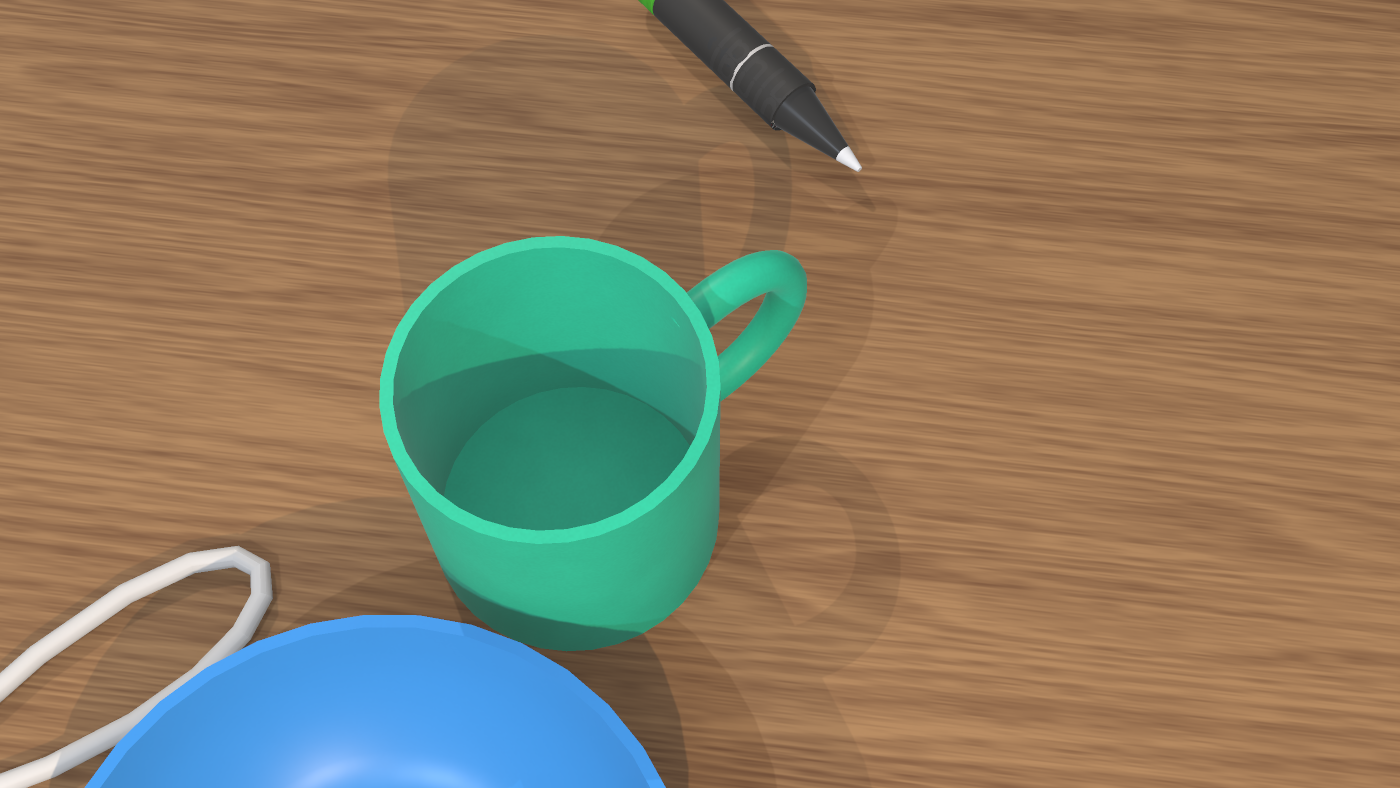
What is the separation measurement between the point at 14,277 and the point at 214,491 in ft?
0.299

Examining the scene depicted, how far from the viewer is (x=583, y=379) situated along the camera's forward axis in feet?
1.463

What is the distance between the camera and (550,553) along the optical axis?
0.358 meters

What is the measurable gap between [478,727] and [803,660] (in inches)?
3.26

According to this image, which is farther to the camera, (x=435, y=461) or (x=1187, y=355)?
(x=1187, y=355)

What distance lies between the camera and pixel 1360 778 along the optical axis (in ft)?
1.339

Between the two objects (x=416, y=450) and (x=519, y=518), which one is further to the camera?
(x=519, y=518)

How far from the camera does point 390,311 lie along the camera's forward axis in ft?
1.525

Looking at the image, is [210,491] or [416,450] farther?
[210,491]

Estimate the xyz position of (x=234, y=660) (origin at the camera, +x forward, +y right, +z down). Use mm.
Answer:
(384, -106, 61)

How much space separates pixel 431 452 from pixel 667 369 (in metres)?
0.062

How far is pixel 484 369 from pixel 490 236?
0.212 ft

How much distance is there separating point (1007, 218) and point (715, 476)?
13.6 centimetres

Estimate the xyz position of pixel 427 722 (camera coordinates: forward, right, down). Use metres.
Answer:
(0.401, -0.065, 0.078)

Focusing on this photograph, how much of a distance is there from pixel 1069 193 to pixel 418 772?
240 mm

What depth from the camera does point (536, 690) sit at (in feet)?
1.273

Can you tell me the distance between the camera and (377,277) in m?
0.470

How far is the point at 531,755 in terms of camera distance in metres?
0.396

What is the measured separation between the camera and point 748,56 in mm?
480

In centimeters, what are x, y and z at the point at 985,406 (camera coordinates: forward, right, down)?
(45.1, 7.7, 0.3)

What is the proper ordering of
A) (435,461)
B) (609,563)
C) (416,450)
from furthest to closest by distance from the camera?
(435,461), (416,450), (609,563)

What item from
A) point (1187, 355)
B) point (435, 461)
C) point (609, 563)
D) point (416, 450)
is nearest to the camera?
point (609, 563)

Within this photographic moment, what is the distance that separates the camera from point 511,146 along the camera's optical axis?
1.601 feet
